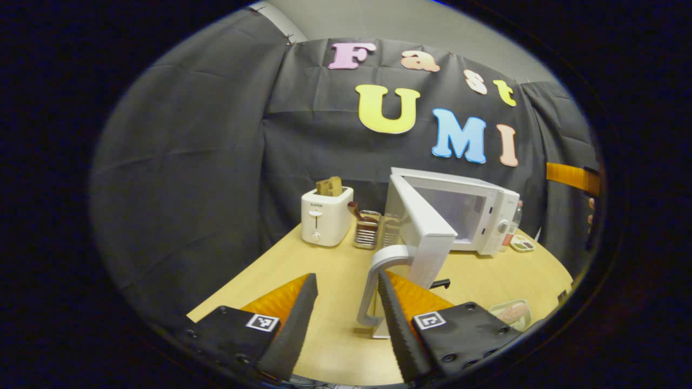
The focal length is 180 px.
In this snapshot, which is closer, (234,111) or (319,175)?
(234,111)

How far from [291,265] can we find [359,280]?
0.631ft

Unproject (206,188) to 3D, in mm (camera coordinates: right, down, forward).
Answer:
(-538, -42, 500)

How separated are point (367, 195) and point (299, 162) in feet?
1.34

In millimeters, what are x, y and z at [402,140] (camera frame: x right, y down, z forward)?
(297, -351, 843)

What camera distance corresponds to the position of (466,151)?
81.4 cm

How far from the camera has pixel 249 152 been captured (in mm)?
716

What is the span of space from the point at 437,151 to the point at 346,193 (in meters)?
0.63

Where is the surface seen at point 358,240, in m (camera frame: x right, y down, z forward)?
(0.037, 0.163, 0.562)

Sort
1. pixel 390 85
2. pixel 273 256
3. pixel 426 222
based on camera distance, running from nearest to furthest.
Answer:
pixel 426 222
pixel 273 256
pixel 390 85

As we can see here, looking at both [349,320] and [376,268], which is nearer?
[376,268]

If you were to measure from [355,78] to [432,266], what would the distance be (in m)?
1.06

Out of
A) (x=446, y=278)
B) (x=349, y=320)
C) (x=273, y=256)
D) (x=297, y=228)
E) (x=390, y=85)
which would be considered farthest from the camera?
(x=390, y=85)

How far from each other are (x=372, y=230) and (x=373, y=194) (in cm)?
38.0

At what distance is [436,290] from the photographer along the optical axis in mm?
338

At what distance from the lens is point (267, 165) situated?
82.3cm

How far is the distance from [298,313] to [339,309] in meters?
0.28

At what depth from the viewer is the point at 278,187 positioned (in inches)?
34.08

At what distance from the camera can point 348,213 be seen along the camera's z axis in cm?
64.1

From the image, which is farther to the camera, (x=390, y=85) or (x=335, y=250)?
(x=390, y=85)

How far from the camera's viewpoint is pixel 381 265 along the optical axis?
0.14 metres

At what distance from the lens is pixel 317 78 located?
2.474ft

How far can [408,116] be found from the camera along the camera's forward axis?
812 mm
